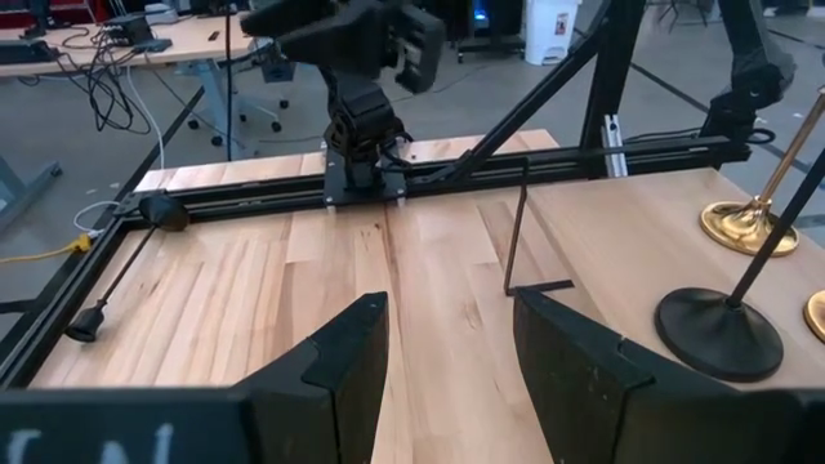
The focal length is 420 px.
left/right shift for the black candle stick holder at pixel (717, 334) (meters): right by 0.169
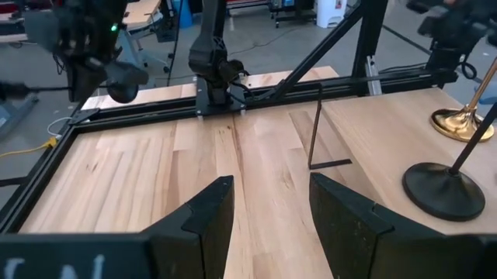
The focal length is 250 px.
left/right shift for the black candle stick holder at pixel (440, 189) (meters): right by 0.171
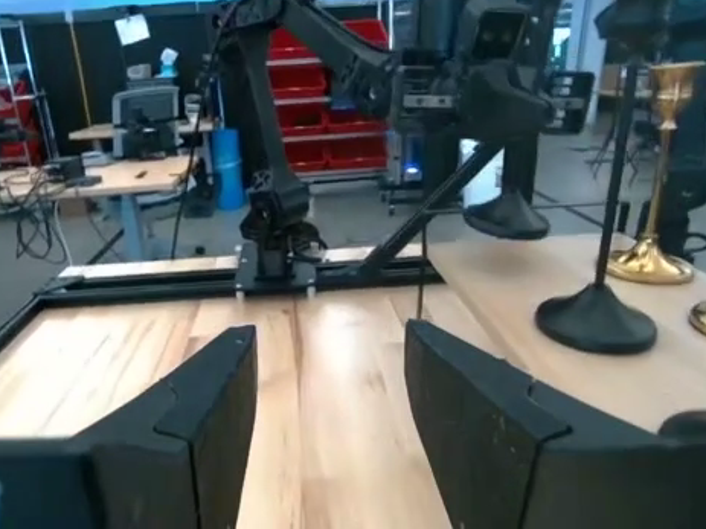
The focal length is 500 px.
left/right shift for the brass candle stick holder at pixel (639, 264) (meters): right by 0.273
